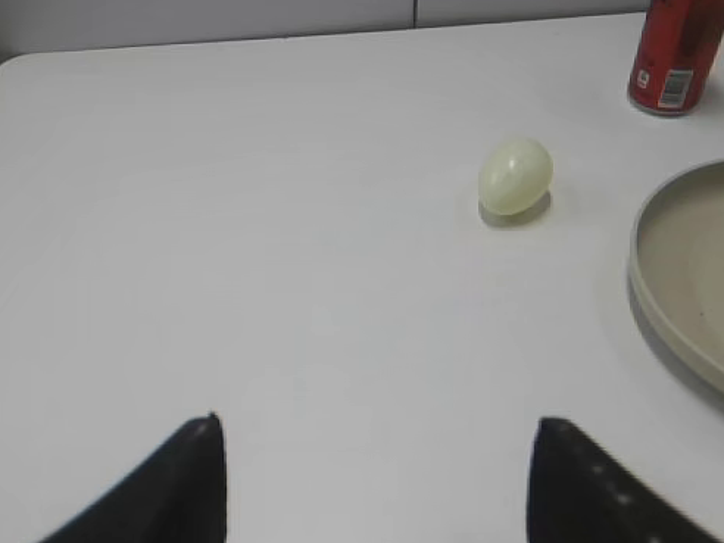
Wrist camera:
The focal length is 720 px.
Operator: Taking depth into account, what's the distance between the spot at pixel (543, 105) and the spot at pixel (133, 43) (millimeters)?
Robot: Approximately 366 mm.
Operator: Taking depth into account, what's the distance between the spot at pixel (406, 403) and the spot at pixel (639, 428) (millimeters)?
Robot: Approximately 115 mm.
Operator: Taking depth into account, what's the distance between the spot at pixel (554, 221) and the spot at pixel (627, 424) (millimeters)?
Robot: Approximately 151 mm.
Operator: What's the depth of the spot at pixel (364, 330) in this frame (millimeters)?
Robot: Approximately 409 mm.
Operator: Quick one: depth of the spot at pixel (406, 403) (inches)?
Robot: Approximately 14.7 in.
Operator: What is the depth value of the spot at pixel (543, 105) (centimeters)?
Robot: Approximately 56.3 cm.
